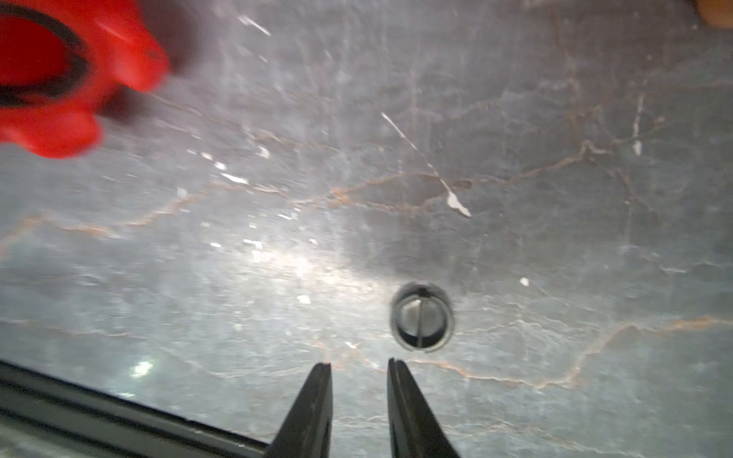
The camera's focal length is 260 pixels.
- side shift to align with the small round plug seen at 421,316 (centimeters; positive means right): 4
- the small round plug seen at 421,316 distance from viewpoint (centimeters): 15
